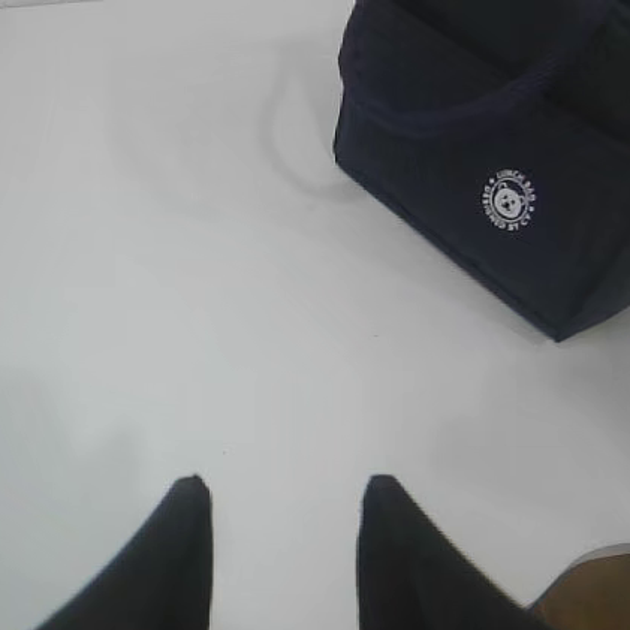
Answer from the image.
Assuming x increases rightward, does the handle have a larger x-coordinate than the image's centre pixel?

yes

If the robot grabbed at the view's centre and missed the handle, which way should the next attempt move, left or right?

right

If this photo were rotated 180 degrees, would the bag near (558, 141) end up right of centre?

no

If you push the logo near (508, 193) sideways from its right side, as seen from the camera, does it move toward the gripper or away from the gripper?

toward the gripper

